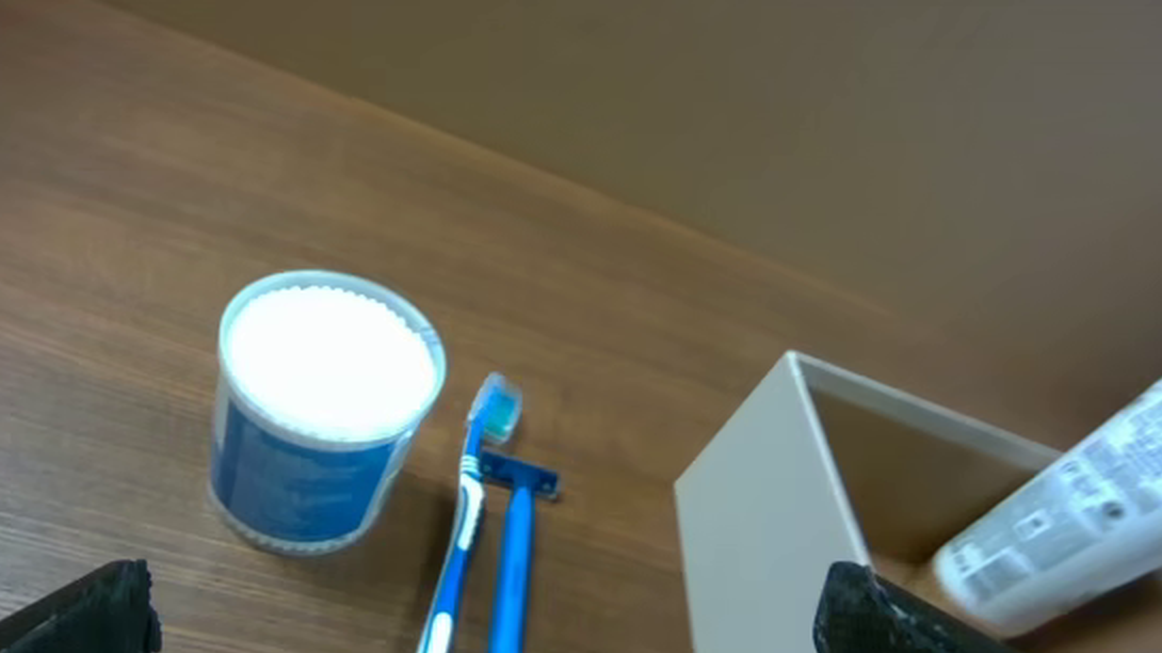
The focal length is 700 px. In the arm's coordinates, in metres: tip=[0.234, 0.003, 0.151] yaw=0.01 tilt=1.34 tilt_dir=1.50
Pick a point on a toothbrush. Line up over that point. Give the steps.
Toothbrush: pixel (495, 410)
Spot straight below the gripper: below the image
Offset right in the image ≈ 0.061 m
Offset up in the image ≈ 0.204 m
Image right, in the arm's axes = (cos(yaw), sin(yaw)) = (cos(0.01), sin(0.01)) = (1.000, 0.010)
Image up, in the arm's axes = (-sin(yaw), cos(yaw)) = (-0.010, 1.000)
Move = offset right * image right + offset up * image up = 0.061 * (1.000, 0.010) + 0.204 * (-0.010, 1.000) = (0.059, 0.205) m
Target = tip + move = (0.234, 0.003) + (0.059, 0.205) = (0.293, 0.208) m
Length of the move = sqrt(0.059^2 + 0.205^2) = 0.213 m
Lined up already (within 0.02 m)? 0.213 >= 0.02, so no
